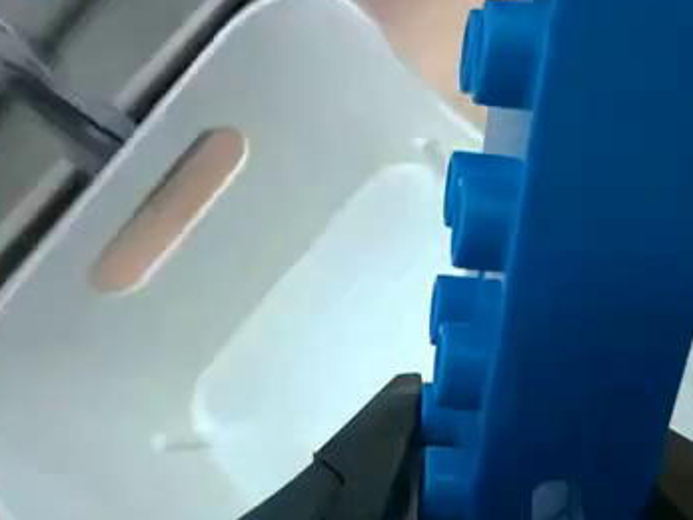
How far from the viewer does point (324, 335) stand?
0.22 meters

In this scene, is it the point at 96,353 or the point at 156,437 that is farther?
the point at 156,437

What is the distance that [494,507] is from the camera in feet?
0.22

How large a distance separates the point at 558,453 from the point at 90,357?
157mm

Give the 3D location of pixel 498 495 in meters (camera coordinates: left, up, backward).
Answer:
(-0.016, -0.025, -0.066)

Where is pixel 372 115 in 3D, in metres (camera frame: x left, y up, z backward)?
(-0.008, 0.043, -0.194)

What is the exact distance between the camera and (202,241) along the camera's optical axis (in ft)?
0.63

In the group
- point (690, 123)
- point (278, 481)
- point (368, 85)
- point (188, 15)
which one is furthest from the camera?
point (188, 15)

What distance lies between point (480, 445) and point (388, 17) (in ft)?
0.68

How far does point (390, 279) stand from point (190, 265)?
0.06 metres

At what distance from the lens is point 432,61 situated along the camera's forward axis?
0.23 m

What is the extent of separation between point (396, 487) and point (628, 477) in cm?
2.5

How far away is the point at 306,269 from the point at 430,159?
0.06 meters

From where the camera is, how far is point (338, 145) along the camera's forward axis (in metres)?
0.20

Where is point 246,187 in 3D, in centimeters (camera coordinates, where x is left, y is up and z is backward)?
(2.7, 2.0, -18.7)

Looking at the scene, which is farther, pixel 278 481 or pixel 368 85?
pixel 278 481

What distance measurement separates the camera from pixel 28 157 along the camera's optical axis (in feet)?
1.00

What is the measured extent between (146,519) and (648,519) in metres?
0.16

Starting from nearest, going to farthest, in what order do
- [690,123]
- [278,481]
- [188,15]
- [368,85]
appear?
[690,123], [368,85], [278,481], [188,15]

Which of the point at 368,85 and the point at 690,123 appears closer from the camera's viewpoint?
the point at 690,123

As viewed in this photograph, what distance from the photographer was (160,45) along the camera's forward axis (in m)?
0.28

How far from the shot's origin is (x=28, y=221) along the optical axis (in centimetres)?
26.4

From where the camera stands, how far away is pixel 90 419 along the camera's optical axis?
7.57 inches
